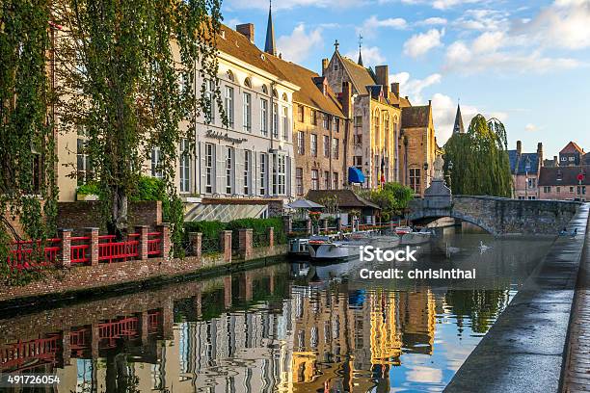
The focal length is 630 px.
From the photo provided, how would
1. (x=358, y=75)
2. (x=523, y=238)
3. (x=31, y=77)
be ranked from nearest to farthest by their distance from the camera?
(x=31, y=77) < (x=523, y=238) < (x=358, y=75)

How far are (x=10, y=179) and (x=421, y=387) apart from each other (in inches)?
260

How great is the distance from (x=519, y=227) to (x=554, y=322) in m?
38.7

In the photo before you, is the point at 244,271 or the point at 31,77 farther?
the point at 244,271

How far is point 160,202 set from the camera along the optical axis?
20969 millimetres

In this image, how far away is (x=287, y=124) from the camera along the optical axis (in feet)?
125

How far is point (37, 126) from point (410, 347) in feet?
23.4

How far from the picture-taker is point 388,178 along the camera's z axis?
60.3m

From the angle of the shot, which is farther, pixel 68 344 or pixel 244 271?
pixel 244 271

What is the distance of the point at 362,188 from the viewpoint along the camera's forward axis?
50.8m

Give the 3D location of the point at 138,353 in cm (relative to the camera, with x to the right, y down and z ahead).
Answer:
(-261, 262, 1041)

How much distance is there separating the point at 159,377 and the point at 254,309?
6.26 meters

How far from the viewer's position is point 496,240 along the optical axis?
41.8 meters

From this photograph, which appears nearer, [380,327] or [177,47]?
[380,327]

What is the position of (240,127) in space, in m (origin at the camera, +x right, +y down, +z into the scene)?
(-2.83, -3.58, 32.53)

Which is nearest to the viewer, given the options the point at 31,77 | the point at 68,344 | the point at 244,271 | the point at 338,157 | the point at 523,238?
the point at 31,77

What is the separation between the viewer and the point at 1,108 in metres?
8.81

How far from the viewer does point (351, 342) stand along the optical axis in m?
11.4

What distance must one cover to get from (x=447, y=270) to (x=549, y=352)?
20.3m

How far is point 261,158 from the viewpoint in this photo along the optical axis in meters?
35.2

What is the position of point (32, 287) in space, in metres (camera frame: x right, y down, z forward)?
(-6.25, 2.17, 14.90)

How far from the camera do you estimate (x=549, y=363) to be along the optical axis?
15.5 ft

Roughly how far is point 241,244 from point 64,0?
13.7m
